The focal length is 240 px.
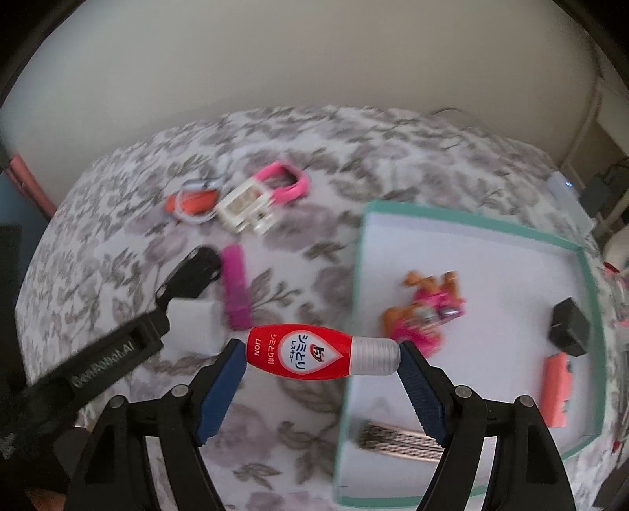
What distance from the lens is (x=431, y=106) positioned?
0.336m

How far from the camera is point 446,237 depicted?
0.684 ft

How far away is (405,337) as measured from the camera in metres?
0.141

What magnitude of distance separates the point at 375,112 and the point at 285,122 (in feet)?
0.496

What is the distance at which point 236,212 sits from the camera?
8.48 inches

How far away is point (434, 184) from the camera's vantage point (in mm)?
244

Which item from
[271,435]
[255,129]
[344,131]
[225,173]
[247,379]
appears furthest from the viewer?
[255,129]

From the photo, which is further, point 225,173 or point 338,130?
point 338,130

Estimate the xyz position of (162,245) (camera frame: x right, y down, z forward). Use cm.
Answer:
(-18.1, -3.6, 23.7)

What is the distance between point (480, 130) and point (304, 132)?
32.8 cm

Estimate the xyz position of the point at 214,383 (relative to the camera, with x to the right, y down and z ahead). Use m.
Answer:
(-0.037, 0.038, 0.074)

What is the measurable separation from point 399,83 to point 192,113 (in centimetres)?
43.1

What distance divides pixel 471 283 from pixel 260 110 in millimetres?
442

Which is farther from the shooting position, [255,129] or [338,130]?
[255,129]

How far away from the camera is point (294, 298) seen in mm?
198

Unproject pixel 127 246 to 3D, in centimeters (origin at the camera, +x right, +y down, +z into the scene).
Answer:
(-25.1, -4.1, 24.4)

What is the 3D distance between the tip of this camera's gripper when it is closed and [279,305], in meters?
0.076

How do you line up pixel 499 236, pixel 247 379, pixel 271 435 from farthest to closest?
1. pixel 499 236
2. pixel 247 379
3. pixel 271 435

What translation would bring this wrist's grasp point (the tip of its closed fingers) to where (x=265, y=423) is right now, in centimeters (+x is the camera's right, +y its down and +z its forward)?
(-4.0, 7.3, 2.4)

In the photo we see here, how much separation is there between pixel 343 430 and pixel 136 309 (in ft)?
0.756

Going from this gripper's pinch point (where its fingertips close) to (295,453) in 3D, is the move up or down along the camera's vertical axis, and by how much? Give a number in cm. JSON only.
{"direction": "down", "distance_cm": 9.1}

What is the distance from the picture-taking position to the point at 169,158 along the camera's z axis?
13.07 inches

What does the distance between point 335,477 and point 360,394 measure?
6.3 cm

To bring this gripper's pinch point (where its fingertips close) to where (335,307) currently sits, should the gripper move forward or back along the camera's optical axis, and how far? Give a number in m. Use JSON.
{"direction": "forward", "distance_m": 0.062}

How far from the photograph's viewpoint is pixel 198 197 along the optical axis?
239mm

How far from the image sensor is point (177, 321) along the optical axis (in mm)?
164

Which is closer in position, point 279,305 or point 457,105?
point 279,305
